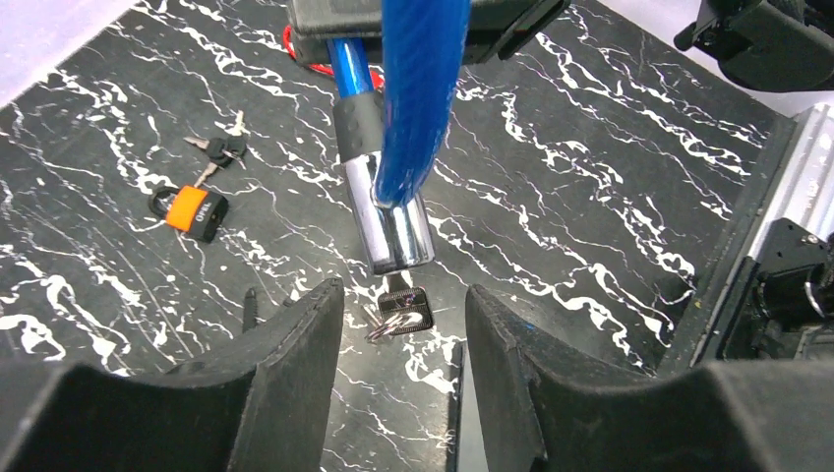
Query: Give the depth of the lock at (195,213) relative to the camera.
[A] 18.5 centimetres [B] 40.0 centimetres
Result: B
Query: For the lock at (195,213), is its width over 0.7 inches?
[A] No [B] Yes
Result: B
